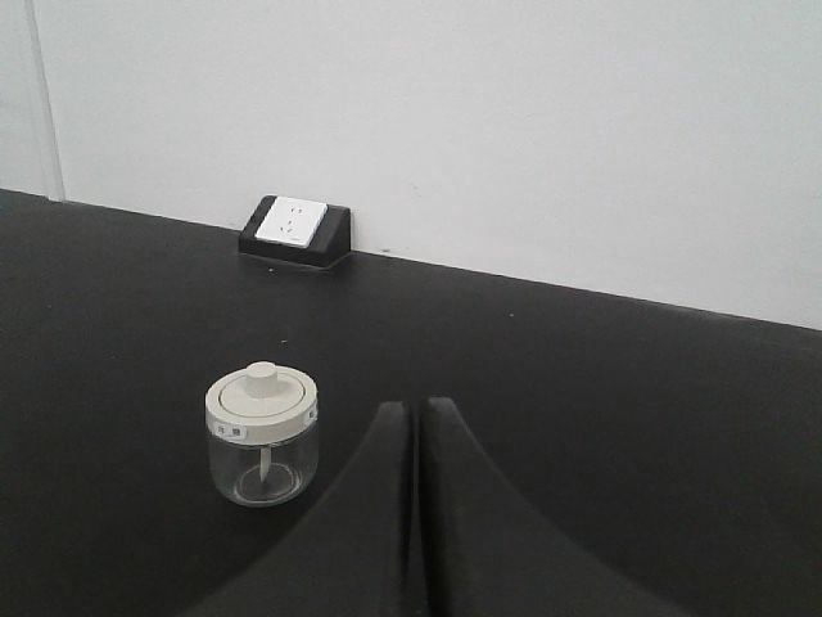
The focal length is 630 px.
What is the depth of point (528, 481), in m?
0.519
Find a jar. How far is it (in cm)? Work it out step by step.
Position in the image: (261, 408)
Opposite edges: (262, 361), (262, 505)
Apparent size = 505 - 361 = 144 px
Physical size: about 10.6 cm
Depth = focal length * physical size / apparent size = 630 * 10.6 / 144 = 46.4 cm
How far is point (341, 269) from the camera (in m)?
0.919
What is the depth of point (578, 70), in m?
0.793
